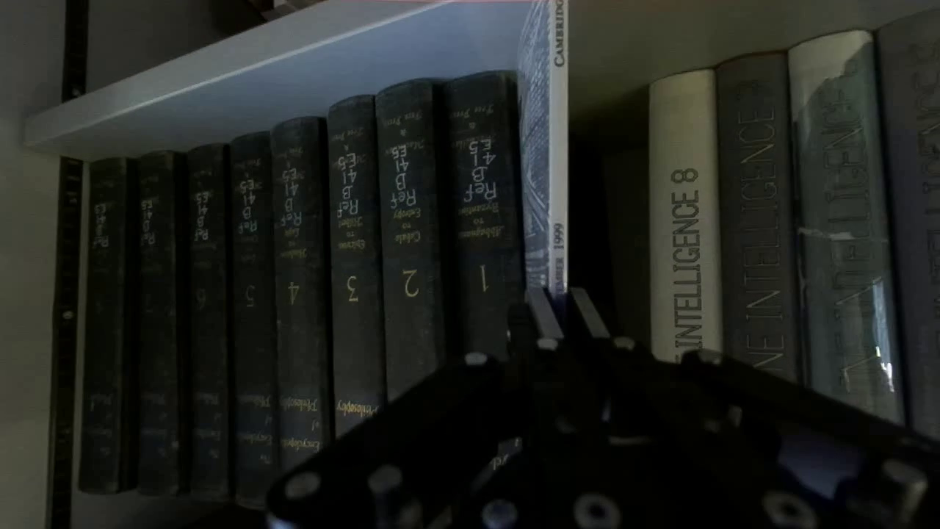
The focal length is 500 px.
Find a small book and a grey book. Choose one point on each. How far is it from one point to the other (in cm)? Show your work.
Small book: pixel (109, 380), depth ≈ 42.6 cm
Grey book: pixel (755, 175), depth ≈ 29.5 cm
Offset in the image plane ≈ 49.5 cm
Depth offset = 42.6 - 29.5 = 13.1 cm
Distance = √(offset in the image plane² + depth offset²) = √(49.5² + 13.1²) = 51.2 cm
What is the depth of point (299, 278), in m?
0.36
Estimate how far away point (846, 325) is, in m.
0.27
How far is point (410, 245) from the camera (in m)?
0.31
